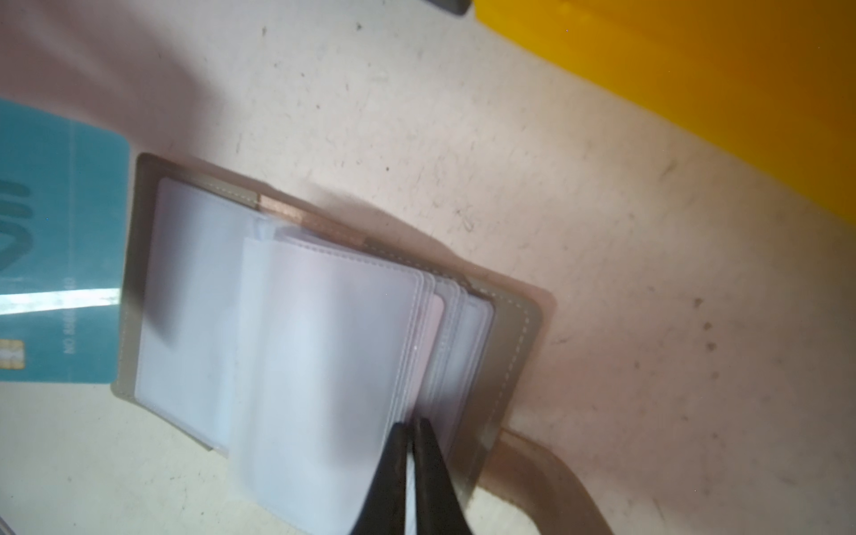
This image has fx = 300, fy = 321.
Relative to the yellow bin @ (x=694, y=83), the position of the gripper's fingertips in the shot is lower.
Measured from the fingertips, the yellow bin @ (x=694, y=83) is 10 centimetres away.
